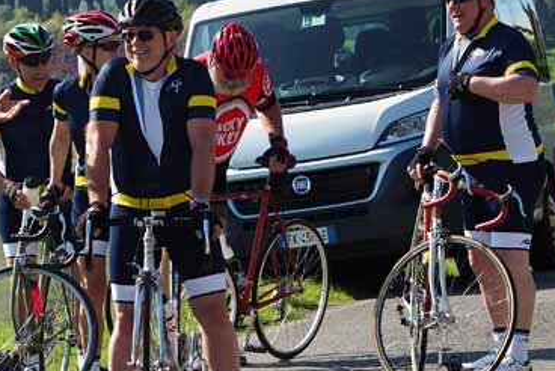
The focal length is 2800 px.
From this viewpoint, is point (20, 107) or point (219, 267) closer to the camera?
point (219, 267)

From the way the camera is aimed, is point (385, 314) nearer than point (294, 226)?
Yes

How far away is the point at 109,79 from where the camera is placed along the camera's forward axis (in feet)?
42.6

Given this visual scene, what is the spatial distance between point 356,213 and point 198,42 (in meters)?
2.60

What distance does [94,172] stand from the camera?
1298cm

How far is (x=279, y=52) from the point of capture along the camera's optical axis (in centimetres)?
2373

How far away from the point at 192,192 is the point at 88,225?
54 centimetres

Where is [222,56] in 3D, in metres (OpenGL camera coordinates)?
(-0.31, 0.73, -15.96)

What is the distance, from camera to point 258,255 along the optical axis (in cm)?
1764

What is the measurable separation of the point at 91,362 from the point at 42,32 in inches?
80.4

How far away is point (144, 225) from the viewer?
1292 centimetres

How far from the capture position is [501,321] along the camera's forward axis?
14913mm

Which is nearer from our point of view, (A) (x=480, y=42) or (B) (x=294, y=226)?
(A) (x=480, y=42)

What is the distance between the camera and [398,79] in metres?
22.9

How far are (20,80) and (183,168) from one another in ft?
10.2

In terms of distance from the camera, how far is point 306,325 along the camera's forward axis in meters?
18.3

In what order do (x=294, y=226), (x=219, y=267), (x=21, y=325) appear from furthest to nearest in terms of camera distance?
(x=294, y=226) > (x=21, y=325) > (x=219, y=267)

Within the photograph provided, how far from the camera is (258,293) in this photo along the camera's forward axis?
17452 millimetres

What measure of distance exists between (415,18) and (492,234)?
8423mm

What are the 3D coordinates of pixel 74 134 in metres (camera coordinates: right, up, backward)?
(-1.13, 0.28, -15.62)

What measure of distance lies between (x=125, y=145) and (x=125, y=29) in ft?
1.77

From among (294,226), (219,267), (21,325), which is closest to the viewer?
(219,267)

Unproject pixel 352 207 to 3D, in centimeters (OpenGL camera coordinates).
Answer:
(58, -17, -2198)
